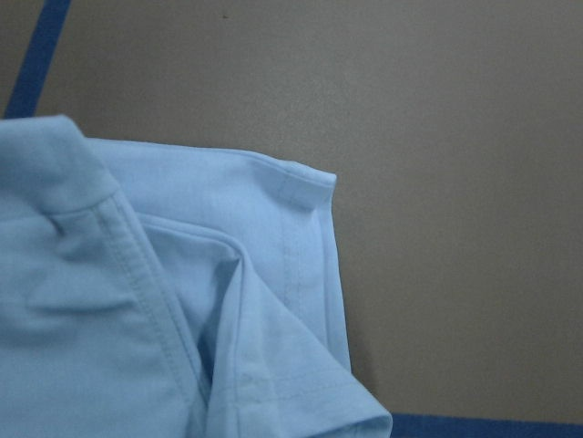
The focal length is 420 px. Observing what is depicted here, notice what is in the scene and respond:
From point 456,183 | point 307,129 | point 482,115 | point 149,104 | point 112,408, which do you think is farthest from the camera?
point 482,115

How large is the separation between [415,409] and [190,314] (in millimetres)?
107

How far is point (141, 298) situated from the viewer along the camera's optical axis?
15.8cm

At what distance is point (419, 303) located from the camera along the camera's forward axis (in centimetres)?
20.2

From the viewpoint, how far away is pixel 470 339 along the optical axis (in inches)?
8.08

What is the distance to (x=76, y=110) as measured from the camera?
0.586 ft

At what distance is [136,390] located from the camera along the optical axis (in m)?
0.151

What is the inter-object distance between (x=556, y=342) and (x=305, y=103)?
0.182 m

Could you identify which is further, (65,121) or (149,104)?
(149,104)

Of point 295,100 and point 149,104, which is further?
point 295,100

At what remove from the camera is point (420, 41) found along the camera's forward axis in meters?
0.259

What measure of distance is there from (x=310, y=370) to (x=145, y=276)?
7.1 cm

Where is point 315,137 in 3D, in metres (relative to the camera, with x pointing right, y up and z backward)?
(0.012, 0.041, -0.213)

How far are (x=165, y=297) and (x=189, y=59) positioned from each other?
115 millimetres

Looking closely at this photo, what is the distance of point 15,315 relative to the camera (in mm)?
147

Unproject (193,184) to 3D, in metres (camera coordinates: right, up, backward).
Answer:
(-0.042, 0.014, -0.180)

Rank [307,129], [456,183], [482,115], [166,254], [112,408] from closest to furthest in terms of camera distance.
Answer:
[112,408] < [166,254] < [307,129] < [456,183] < [482,115]

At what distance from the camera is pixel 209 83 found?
20.3cm

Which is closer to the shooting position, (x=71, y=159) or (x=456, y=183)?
(x=71, y=159)

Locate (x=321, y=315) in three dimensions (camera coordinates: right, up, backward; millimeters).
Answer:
(12, -42, -183)

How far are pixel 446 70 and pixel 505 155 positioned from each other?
0.205 feet

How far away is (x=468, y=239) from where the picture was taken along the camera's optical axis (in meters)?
0.224

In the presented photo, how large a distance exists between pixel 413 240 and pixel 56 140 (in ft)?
0.537
